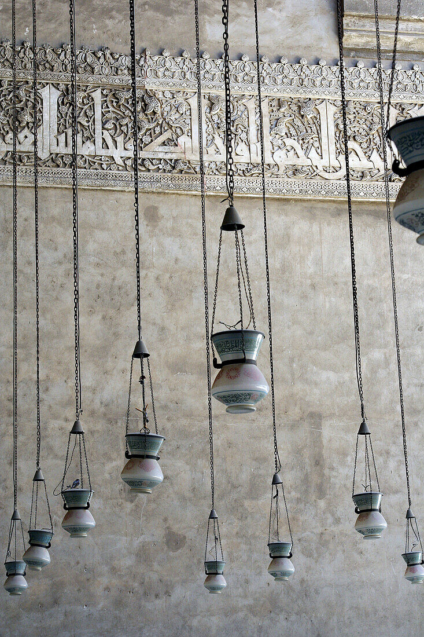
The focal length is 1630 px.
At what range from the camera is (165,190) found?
1325 cm

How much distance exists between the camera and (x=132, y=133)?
13395 mm

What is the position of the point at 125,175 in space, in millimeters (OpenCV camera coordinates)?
(-702, -1159, 13226)

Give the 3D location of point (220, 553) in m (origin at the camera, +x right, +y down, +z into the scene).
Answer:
(0.06, 1.73, 12.02)

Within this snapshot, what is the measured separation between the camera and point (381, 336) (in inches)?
524

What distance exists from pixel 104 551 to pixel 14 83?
3801 millimetres

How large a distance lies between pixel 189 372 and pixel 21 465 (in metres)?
1.59

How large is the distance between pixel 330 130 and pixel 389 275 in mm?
1445

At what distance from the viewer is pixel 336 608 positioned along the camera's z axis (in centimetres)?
1210

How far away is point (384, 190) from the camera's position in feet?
45.4

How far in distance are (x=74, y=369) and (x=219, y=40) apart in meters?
3.30

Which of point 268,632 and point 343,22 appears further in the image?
point 343,22

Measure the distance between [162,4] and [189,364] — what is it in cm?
324

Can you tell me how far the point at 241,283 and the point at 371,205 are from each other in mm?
1518

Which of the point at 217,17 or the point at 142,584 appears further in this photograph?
the point at 217,17

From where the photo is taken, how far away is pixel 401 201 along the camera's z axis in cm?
456

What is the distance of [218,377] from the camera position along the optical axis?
5.97 metres

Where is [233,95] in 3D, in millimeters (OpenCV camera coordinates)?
(182, -1892, 13906)

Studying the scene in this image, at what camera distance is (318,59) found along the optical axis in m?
14.2

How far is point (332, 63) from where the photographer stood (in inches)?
559
